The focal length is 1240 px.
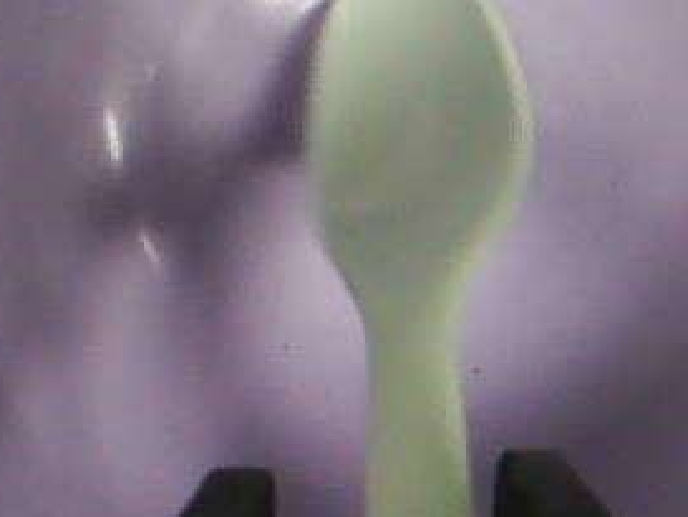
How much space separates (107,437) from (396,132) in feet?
0.181

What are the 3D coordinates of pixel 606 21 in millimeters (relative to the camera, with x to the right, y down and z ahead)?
(37, -33, 173)

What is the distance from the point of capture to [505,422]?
181 mm

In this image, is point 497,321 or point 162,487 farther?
point 497,321

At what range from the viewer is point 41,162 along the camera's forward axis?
5.91 inches

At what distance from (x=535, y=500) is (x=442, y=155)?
71 mm

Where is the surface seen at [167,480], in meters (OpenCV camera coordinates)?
(-0.022, 0.028, 0.161)

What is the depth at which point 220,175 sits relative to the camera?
174 millimetres

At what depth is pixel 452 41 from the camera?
17.0 centimetres

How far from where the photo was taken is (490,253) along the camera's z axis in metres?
0.181

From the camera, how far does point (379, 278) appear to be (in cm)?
16.0

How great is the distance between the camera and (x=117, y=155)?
16.8 centimetres

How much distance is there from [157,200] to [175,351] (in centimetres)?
2.1

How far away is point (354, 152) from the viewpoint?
0.553ft

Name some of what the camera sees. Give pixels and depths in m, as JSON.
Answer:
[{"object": "spoon", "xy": [422, 334], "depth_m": 0.154}]

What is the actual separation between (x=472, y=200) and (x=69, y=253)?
5.2cm
